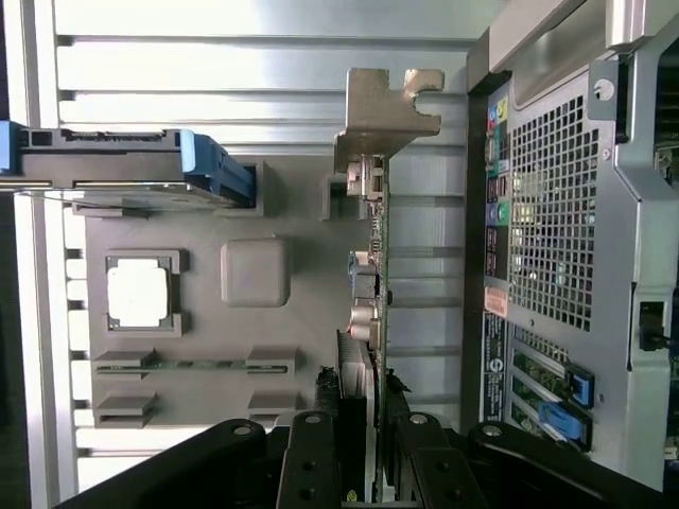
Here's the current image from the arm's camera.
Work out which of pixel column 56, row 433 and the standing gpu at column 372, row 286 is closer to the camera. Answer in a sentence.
The standing gpu at column 372, row 286 is nearer.
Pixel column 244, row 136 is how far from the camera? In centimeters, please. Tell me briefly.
31.8 cm.
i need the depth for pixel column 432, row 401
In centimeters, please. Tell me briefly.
Approximately 33.5 cm.
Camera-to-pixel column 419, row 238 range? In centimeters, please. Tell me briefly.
Somewhere near 32.6 cm.
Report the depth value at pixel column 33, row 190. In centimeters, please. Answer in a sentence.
It's about 17.6 cm away.
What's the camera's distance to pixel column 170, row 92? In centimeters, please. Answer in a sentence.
I'd say 31.5 cm.
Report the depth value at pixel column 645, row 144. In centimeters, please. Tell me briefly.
About 17.2 cm.
